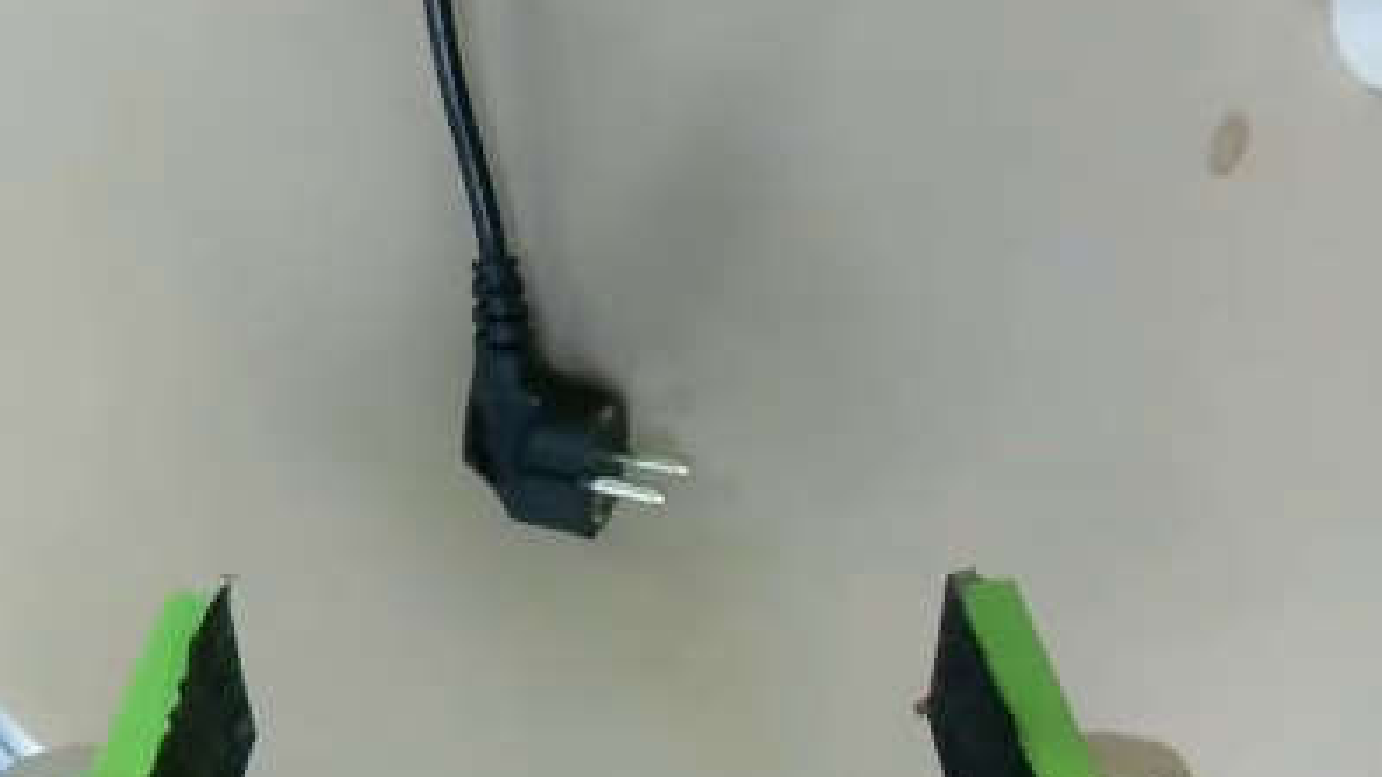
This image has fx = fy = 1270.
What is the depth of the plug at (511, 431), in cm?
31.5
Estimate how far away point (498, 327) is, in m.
0.305
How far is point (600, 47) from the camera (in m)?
0.312
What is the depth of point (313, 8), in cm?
32.0
